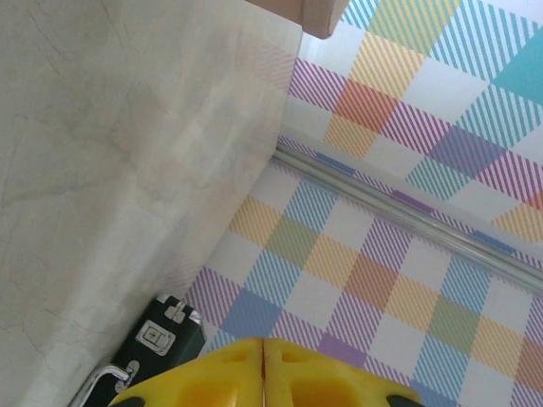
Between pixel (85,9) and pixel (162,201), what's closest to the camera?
Pixel (85,9)

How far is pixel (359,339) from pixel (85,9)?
67.9 cm

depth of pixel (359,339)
69.4 cm

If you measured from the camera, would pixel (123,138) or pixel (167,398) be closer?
Pixel (167,398)

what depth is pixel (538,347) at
72.3 cm

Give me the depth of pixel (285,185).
81.0 cm

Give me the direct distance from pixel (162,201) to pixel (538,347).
77.9 cm

